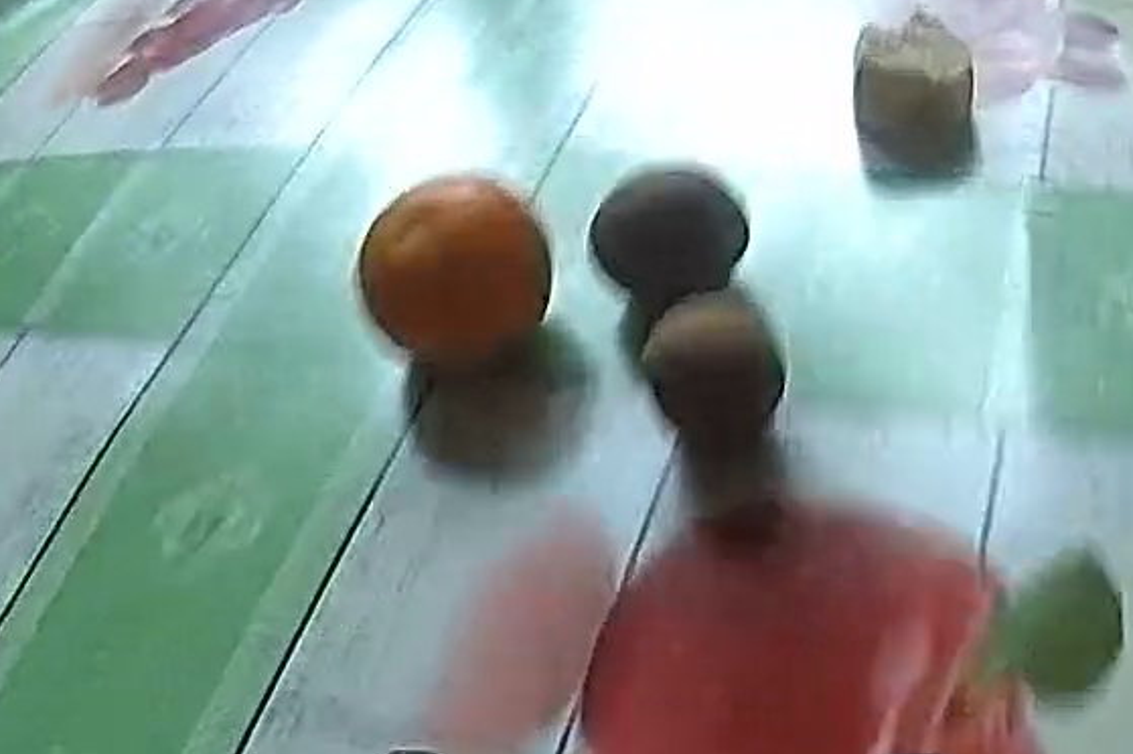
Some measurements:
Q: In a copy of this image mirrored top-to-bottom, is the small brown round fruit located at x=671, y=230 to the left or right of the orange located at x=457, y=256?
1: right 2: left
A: 1: right
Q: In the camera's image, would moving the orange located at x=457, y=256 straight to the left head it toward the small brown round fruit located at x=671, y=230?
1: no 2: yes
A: 1: no
